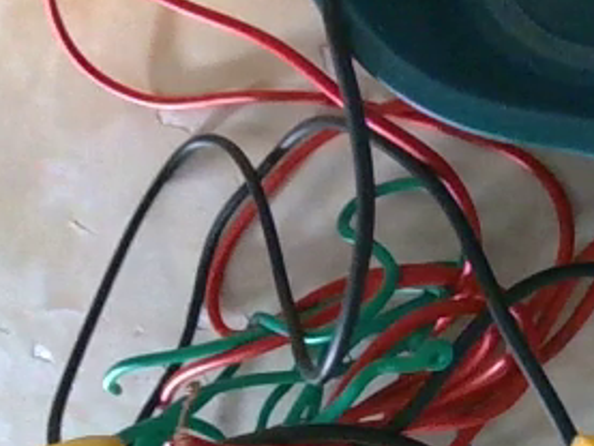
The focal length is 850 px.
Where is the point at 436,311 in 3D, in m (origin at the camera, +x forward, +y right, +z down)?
(0.172, 0.028, 0.018)

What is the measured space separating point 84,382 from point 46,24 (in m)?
0.105

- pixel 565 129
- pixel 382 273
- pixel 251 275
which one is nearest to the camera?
pixel 565 129

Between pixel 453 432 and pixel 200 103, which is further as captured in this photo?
pixel 200 103

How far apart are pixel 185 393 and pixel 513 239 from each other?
0.291ft

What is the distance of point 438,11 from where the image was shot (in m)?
0.182

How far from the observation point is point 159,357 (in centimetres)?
20.4

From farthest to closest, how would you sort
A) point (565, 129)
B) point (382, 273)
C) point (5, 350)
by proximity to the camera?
point (5, 350)
point (382, 273)
point (565, 129)

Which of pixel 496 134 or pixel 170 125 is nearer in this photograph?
pixel 496 134

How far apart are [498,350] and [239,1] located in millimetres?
112

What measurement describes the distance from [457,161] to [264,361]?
71 millimetres

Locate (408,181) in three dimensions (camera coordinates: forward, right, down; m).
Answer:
(0.199, 0.027, -0.010)

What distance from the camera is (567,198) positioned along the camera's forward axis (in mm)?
187

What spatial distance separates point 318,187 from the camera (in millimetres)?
214

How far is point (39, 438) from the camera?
0.255 m

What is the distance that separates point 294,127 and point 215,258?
0.041 meters

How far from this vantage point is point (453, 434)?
196 mm

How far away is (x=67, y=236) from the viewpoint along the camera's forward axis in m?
0.248

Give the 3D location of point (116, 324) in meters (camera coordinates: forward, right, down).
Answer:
(0.242, -0.050, 0.028)

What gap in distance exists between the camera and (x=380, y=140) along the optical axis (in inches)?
7.04

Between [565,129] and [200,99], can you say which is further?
[200,99]

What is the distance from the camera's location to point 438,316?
0.173 metres

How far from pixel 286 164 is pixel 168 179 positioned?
37 mm
